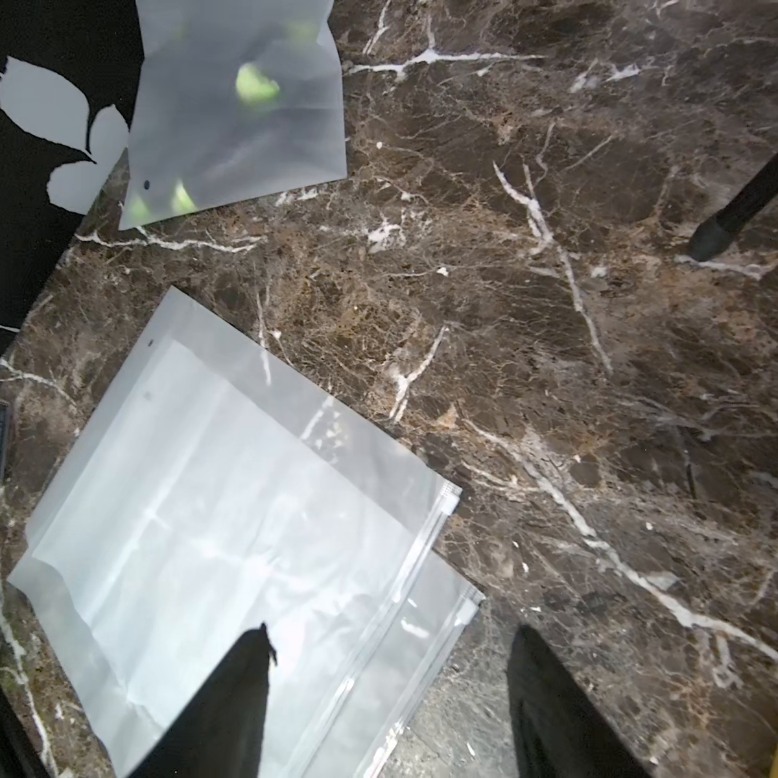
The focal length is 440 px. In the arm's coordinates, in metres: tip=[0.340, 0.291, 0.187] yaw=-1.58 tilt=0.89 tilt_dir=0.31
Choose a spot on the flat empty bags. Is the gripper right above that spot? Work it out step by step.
Flat empty bags: at (235, 525)
Going straight down, the gripper lands at: (493, 607)
Offset right in the picture ≈ -0.179 m
Offset up in the picture ≈ 0.046 m
Picture right, in the arm's axes = (cos(yaw), sin(yaw)) = (cos(-1.58), sin(-1.58)) = (-0.009, -1.000)
Picture up, in the arm's axes = (-sin(yaw), cos(yaw)) = (1.000, -0.009)
Move = offset right · picture right + offset up · picture up = -0.179 · (-0.009, -1.000) + 0.046 · (1.000, -0.009) = (0.048, 0.179) m
Target = tip + move = (0.340, 0.291) + (0.048, 0.179) = (0.388, 0.470) m
Length of the move = √(0.048² + 0.179²) = 0.185 m
Lined up (within 0.02 m)? 0.185 ≥ 0.02, so no
